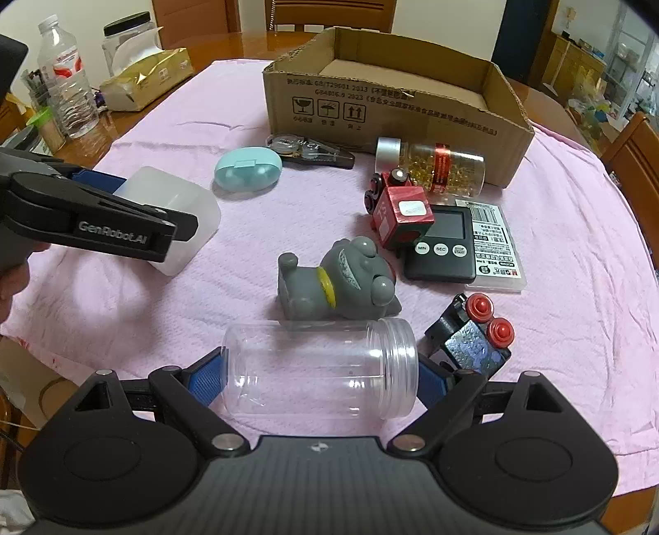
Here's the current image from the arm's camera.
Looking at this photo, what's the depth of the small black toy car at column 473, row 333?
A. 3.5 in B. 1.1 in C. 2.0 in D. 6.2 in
D
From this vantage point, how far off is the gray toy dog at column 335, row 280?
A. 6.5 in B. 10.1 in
A
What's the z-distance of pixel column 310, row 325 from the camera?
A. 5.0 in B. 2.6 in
A
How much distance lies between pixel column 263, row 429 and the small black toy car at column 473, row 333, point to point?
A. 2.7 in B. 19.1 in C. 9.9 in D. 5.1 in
D
